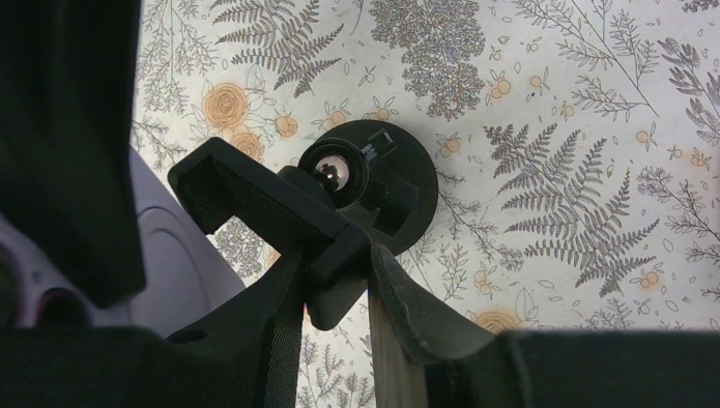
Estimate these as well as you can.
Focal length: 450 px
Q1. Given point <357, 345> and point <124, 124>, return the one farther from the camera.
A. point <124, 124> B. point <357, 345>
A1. B. point <357, 345>

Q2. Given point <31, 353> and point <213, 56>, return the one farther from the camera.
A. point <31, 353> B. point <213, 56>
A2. B. point <213, 56>

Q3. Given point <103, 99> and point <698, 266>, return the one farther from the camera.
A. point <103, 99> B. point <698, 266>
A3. B. point <698, 266>

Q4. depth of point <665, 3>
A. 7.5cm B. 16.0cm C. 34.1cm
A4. C. 34.1cm

